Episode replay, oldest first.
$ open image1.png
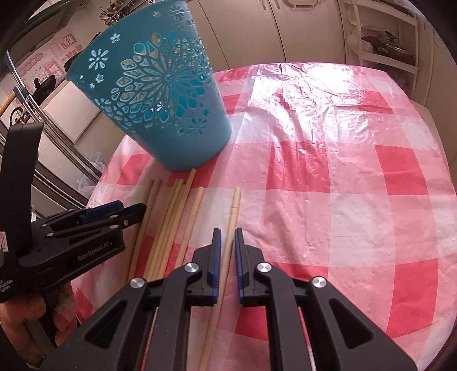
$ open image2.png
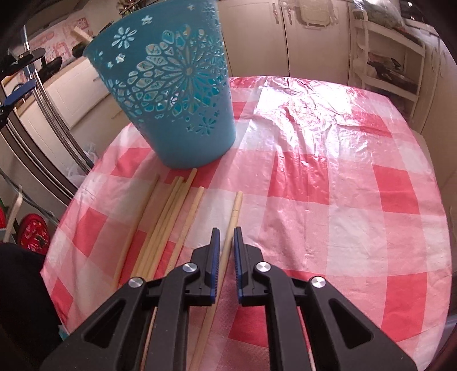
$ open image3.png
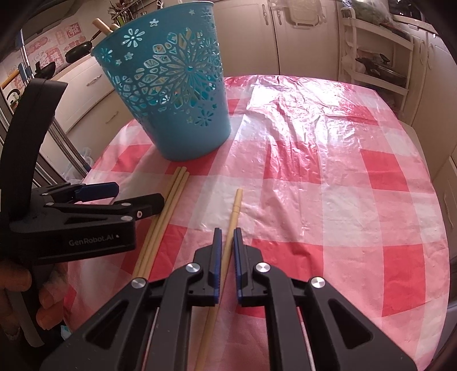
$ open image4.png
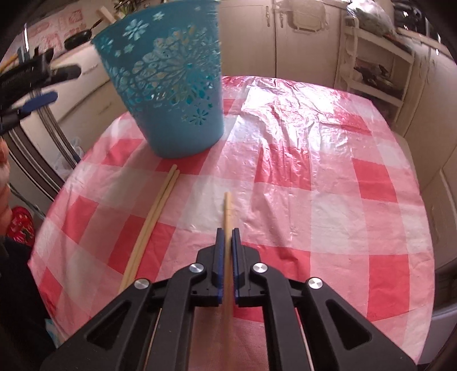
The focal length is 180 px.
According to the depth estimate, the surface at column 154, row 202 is 0.156 metres from the camera.
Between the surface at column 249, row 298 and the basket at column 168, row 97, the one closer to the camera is the surface at column 249, row 298.
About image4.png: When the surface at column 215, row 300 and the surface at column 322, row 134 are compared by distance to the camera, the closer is the surface at column 215, row 300.
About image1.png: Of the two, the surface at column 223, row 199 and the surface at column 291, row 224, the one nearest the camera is the surface at column 291, row 224.
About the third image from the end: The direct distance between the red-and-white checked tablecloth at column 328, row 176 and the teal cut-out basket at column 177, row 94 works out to 0.145 metres.
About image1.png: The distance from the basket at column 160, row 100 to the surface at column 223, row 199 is 0.097 metres.
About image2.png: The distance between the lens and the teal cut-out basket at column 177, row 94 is 0.111 metres.
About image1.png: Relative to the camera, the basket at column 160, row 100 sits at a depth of 0.111 metres.
